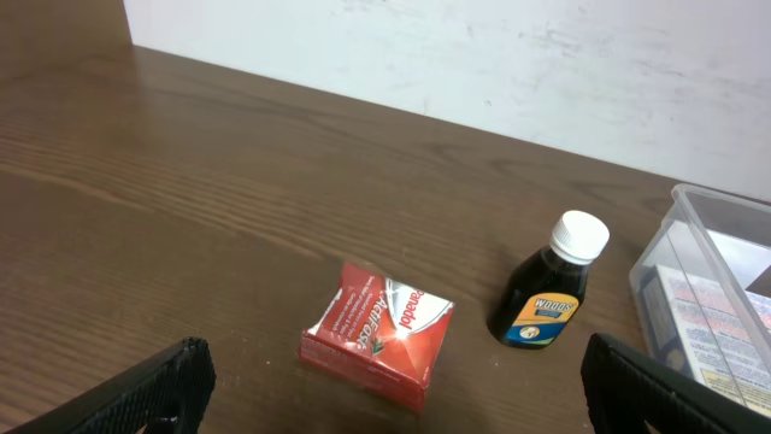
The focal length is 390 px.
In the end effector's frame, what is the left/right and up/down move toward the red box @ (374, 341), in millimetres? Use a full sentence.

In the tool frame, pointing the fingers straight at the red box @ (374, 341) calls for a shift of 8 millimetres to the left and 103 millimetres down.

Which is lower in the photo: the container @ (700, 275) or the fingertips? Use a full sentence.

In the photo, the fingertips appear lower than the container @ (700, 275).

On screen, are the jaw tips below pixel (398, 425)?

No.

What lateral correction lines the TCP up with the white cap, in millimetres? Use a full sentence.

Relative to the jaws, the side-to-side position of the white cap is 115 millimetres to the right.

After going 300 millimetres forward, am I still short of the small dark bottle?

no

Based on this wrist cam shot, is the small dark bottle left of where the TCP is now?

no

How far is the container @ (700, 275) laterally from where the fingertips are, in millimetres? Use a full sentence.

Taken left-right from the claw, the container @ (700, 275) is located 234 millimetres to the right.

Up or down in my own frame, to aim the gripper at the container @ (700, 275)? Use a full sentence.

To aim directly at the container @ (700, 275), the end effector must shift, in its own frame, down.

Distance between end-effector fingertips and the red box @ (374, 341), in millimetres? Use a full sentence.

The red box is located 153 millimetres from the end effector's fingertips.

